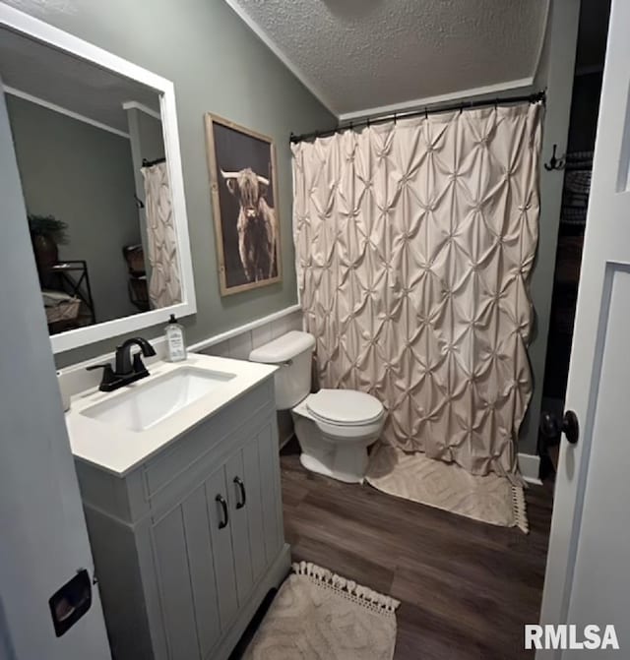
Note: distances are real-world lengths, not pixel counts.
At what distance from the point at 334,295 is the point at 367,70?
131 centimetres

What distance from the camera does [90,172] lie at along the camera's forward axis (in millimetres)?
1251

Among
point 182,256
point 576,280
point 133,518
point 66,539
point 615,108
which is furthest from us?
point 576,280

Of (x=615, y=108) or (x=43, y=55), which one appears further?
(x=43, y=55)

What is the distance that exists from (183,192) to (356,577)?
1.75 metres

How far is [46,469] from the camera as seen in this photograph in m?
0.39

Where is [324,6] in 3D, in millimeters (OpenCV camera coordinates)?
(43, -1473, 1688)

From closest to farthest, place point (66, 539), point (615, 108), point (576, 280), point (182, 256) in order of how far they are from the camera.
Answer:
point (66, 539), point (615, 108), point (182, 256), point (576, 280)

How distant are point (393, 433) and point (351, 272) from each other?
1.04 meters

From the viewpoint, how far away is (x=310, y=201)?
2.25 meters

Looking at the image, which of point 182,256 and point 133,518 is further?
point 182,256

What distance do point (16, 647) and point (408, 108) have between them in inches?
114

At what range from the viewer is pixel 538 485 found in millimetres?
2018

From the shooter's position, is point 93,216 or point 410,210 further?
point 410,210

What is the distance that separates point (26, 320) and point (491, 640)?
167 centimetres

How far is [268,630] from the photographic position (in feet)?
4.36

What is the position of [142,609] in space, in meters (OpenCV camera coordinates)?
(-0.42, 0.69, 0.91)

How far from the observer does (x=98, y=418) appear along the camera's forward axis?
3.83ft

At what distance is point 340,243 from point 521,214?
95cm

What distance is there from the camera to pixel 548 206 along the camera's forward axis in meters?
1.76

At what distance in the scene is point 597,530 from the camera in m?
0.65

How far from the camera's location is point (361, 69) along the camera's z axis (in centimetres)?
213

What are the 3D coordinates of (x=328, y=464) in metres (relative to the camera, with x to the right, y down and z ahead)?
(0.08, 0.80, 2.19)
